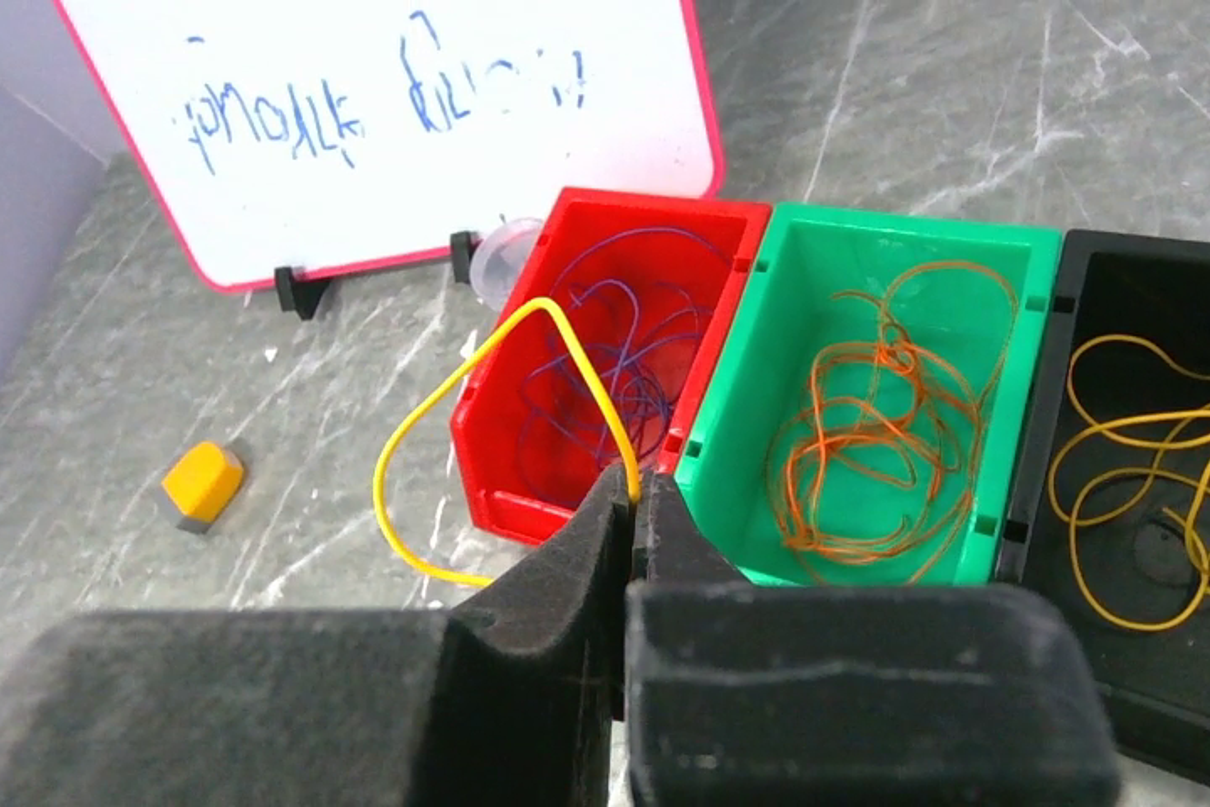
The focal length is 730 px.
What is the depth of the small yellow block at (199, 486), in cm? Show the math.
True span: about 4.9 cm
Endpoints: (175, 511), (232, 454)
Span in the image = sqrt((232 - 175)^2 + (511 - 454)^2) = 81 px
Depth = focal length * true span / span in the image = 730 * 4.9 / 81 = 44.2 cm
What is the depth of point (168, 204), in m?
0.522
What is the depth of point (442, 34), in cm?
40.2
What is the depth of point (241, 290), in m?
0.542
